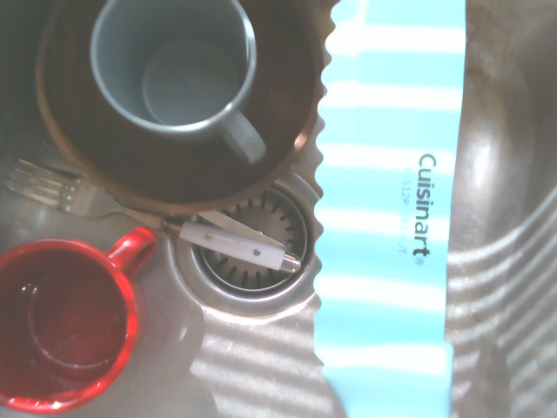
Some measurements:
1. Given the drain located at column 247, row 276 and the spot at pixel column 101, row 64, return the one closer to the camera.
the spot at pixel column 101, row 64
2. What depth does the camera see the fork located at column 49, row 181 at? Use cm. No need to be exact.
37 cm
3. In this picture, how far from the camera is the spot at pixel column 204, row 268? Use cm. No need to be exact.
38 cm
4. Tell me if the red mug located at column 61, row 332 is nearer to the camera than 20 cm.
no
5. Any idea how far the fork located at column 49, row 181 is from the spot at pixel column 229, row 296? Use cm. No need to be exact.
15 cm
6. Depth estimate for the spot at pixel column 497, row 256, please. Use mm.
367 mm
